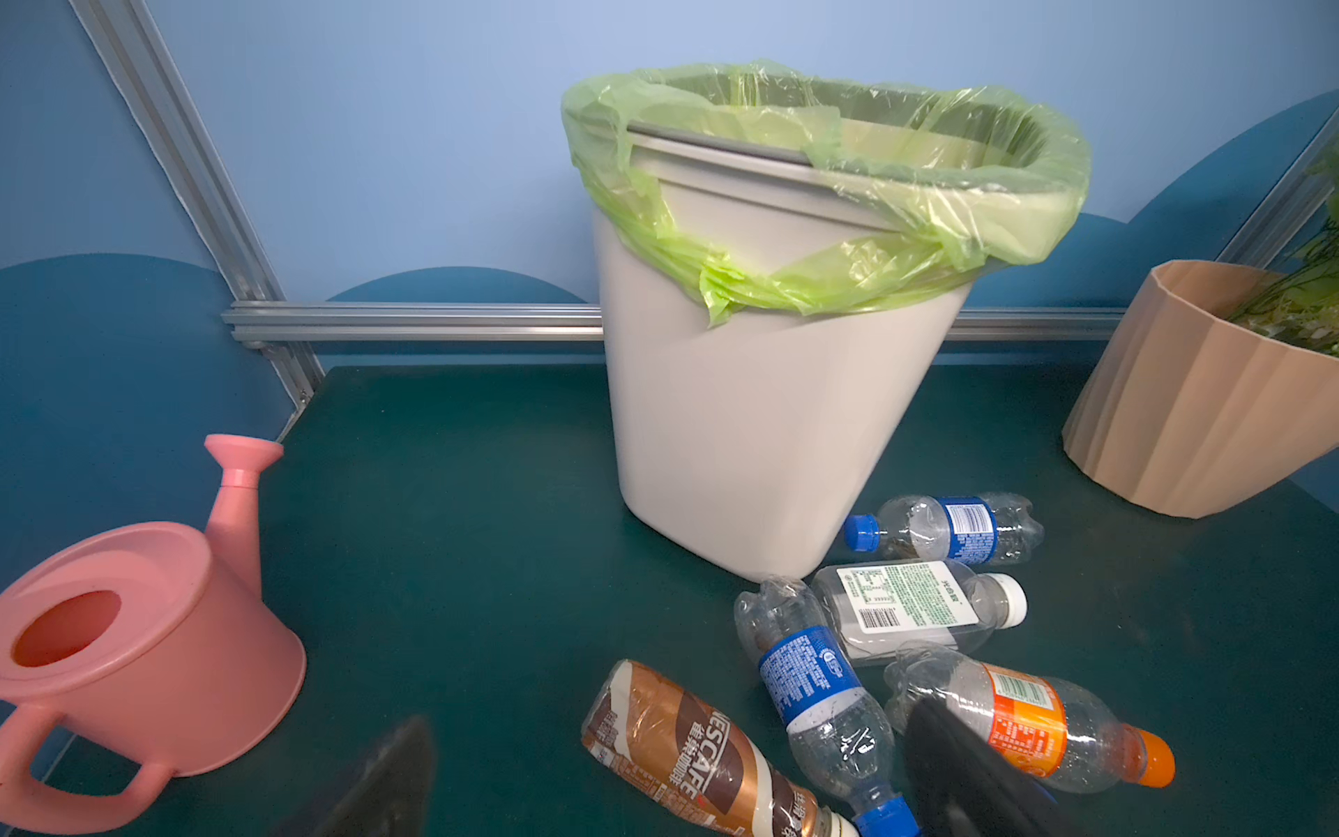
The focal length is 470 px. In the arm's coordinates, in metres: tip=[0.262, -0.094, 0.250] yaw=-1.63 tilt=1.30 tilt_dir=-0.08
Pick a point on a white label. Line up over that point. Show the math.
White label: at (904, 597)
Where the gripper would land: below the picture
Offset right in the picture ≈ 0.206 m
Offset up in the picture ≈ 0.163 m
Picture right, in the arm's axes = (cos(yaw), sin(yaw)) = (cos(-1.63), sin(-1.63)) = (-0.059, -0.998)
Picture up, in the arm's axes = (-sin(yaw), cos(yaw)) = (0.998, -0.059)
Move = offset right * picture right + offset up * picture up = 0.206 * (-0.059, -0.998) + 0.163 * (0.998, -0.059) = (0.151, -0.215) m
Target = tip + move = (0.262, -0.094) + (0.151, -0.215) = (0.413, -0.309) m
Distance to move = sqrt(0.151^2 + (-0.215)^2) = 0.263 m
Lined up to begin with (within 0.02 m)? 0.263 >= 0.02, so no
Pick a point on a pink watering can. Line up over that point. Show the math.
Pink watering can: at (150, 658)
Where the gripper would land: below the picture
Offset right in the picture ≈ -0.239 m
Offset up in the picture ≈ 0.076 m
Picture right, in the arm's axes = (cos(yaw), sin(yaw)) = (cos(-1.63), sin(-1.63)) = (-0.059, -0.998)
Picture up, in the arm's axes = (-sin(yaw), cos(yaw)) = (0.998, -0.059)
Move = offset right * picture right + offset up * picture up = -0.239 * (-0.059, -0.998) + 0.076 * (0.998, -0.059) = (0.090, 0.234) m
Target = tip + move = (0.262, -0.094) + (0.090, 0.234) = (0.352, 0.140) m
Distance to move = sqrt(0.090^2 + 0.234^2) = 0.251 m
Lined up to begin with (within 0.02 m)? 0.251 >= 0.02, so no
